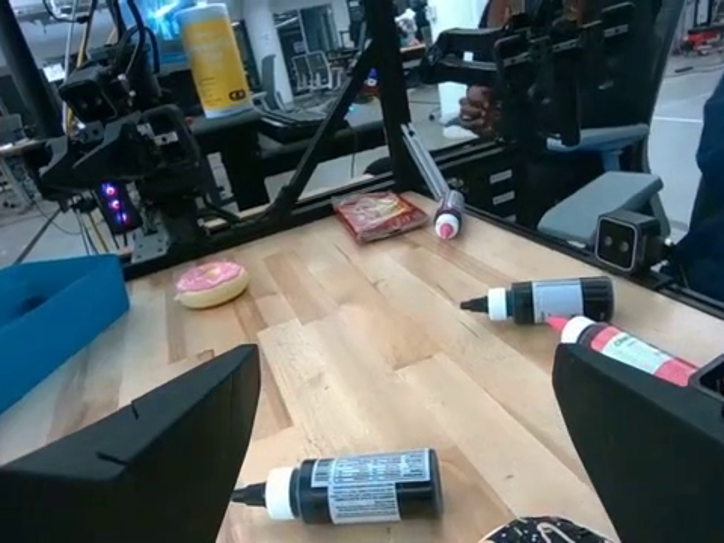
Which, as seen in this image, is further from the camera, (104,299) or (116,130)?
(104,299)

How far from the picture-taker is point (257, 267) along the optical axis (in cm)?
63.7

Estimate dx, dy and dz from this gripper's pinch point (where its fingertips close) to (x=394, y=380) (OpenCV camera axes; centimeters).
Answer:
(1.4, 6.4, 26.6)

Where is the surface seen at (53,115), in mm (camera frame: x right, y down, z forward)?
(-620, -314, 979)

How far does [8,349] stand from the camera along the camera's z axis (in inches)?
17.71

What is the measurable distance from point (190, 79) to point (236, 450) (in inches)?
44.60

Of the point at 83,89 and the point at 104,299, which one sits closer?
the point at 83,89

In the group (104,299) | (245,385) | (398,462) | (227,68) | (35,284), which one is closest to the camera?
(245,385)

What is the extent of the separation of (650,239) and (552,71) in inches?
15.06

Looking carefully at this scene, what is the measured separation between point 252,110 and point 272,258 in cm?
52.8

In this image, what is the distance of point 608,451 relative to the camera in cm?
8.5

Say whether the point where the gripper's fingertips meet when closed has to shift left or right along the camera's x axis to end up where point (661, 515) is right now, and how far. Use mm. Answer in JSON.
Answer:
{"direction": "right", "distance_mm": 35}

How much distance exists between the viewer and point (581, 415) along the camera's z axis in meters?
0.09

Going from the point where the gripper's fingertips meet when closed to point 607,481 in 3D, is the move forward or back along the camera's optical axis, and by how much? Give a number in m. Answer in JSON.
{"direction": "back", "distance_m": 0.023}

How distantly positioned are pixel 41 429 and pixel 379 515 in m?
0.32

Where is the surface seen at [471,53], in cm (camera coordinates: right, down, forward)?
(20.0, -39.9, 89.3)

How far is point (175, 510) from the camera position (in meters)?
0.07

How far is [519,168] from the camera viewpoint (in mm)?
869

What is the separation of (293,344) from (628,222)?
0.31 metres

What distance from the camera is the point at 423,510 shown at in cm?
25.2

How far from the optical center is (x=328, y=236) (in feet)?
2.26

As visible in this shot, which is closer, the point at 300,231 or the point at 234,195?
the point at 300,231

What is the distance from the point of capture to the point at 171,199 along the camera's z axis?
697 mm

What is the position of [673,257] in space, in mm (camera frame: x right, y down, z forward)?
(272, -12, 422)

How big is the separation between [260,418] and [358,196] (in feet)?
1.55

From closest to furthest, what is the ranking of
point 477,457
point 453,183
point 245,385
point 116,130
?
1. point 245,385
2. point 477,457
3. point 116,130
4. point 453,183

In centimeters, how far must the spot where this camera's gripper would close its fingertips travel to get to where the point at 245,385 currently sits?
3.6
